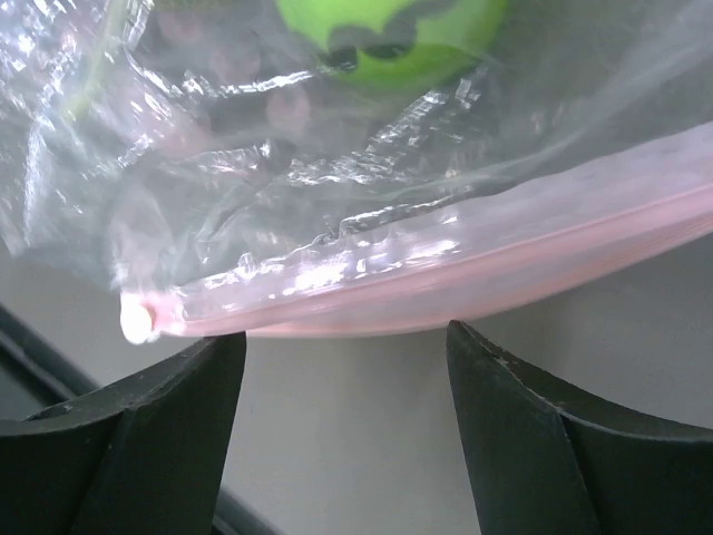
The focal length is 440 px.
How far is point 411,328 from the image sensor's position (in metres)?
0.185

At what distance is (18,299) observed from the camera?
292mm

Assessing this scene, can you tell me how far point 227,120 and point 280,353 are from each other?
0.114 m

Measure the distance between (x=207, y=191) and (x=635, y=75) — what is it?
0.603 feet

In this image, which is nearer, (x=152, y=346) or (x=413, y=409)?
(x=413, y=409)

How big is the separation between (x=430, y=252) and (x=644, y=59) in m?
0.098

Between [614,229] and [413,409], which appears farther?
[413,409]

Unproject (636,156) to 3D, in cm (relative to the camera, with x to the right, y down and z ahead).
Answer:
(9.6, -3.9, 14.9)

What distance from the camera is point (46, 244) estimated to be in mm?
276

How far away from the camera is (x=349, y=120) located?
180 mm

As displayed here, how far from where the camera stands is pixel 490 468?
0.337 feet

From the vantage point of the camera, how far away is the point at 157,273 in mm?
233

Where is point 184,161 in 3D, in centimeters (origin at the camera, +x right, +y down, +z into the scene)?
(-8.6, -5.5, 21.6)

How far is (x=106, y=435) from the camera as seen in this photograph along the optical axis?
0.064 m

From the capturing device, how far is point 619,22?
0.149 metres

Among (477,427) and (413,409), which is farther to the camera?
(413,409)

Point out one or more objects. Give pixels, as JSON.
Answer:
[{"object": "bright green fruit", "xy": [390, 33]}, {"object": "white bead", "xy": [137, 323]}]

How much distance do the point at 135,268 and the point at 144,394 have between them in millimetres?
173
